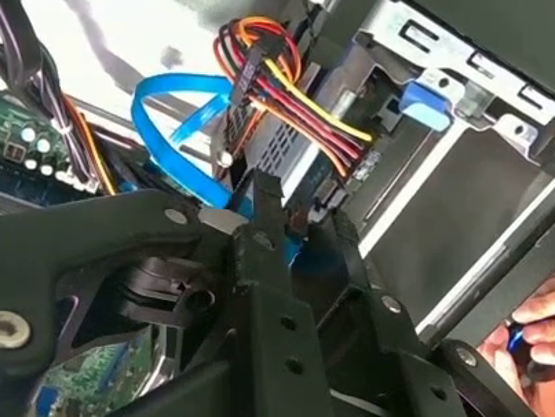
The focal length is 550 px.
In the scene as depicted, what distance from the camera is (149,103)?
334 mm

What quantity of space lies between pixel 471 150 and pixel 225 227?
0.181 metres

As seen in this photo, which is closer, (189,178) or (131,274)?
(131,274)

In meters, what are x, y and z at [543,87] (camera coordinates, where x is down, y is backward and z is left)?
(-0.037, -0.172, -0.081)

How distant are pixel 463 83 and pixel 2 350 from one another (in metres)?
0.164

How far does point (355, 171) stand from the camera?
189 mm

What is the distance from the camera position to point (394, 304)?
13.0 cm

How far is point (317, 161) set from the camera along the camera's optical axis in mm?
204

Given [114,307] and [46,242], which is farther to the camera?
[114,307]

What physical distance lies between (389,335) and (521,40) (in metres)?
0.100

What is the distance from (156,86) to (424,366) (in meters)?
0.139

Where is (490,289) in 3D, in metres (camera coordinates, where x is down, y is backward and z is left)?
(0.032, -0.215, -0.084)

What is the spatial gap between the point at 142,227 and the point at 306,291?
0.183 feet

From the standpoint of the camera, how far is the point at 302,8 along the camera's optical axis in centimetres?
27.4

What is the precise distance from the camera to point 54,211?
0.314 ft

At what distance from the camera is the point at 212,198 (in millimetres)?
170

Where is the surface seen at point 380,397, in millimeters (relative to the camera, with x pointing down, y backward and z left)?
(35, -100, -19)

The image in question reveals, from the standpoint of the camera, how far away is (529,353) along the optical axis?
0.452 metres

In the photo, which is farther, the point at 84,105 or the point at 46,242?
the point at 84,105

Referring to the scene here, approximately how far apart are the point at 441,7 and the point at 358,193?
74mm

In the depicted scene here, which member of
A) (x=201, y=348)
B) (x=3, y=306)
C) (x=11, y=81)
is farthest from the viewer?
(x=11, y=81)

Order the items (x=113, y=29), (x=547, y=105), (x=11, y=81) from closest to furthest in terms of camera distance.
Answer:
(x=547, y=105) < (x=11, y=81) < (x=113, y=29)

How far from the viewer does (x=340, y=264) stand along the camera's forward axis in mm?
141
